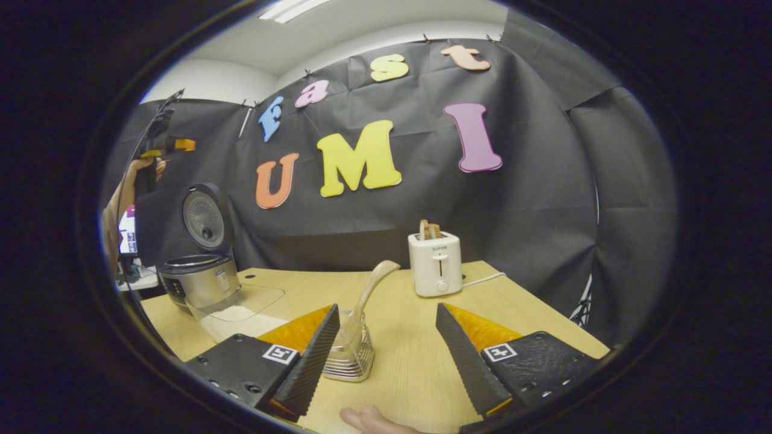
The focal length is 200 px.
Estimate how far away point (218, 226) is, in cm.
45.9
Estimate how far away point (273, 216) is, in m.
0.948
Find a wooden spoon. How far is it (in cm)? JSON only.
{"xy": [354, 327], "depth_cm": 22.3}
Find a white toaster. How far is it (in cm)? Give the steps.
Position in the image: (435, 254)
Endpoints: (410, 266), (460, 262)
Span in pixels = √((460 − 410)² + (266 − 262)²) = 50 px
Actual span ≈ 12.5 cm
Depth = focal length × actual span / span in pixels = 200 × 12.5 / 50 = 50.0 cm
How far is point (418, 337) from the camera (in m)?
0.310
